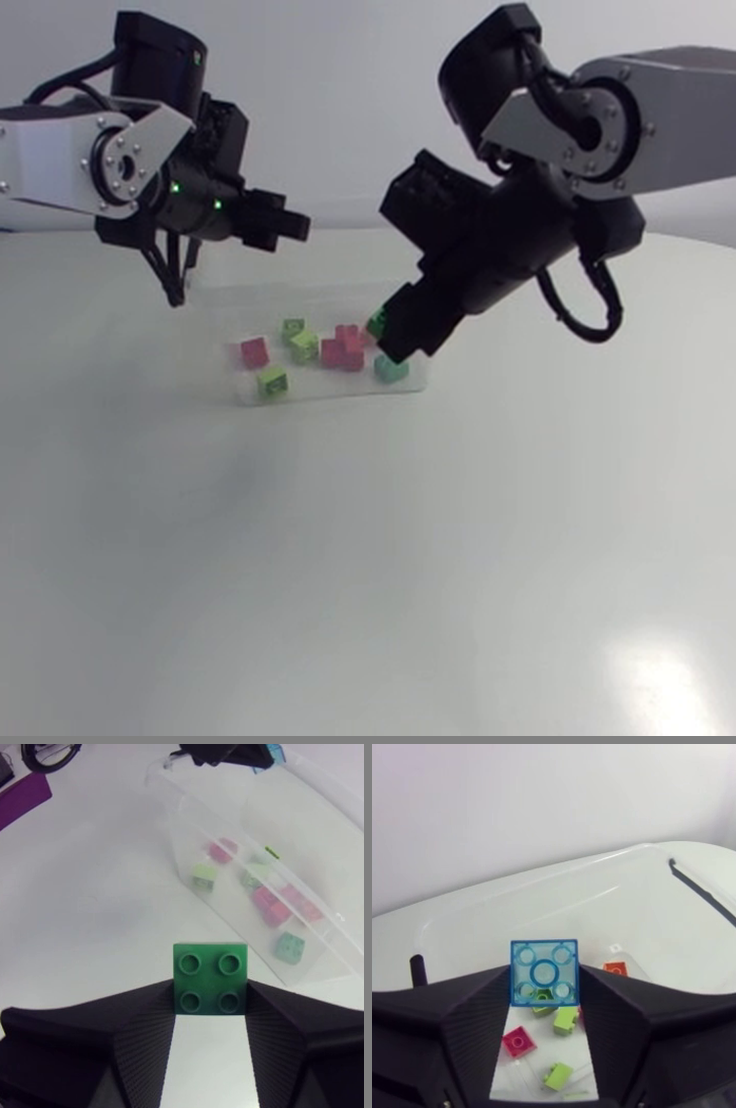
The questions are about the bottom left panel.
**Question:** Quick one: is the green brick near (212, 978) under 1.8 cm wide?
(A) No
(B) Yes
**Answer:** A

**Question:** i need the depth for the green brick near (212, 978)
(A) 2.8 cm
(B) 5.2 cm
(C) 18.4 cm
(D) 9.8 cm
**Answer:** D

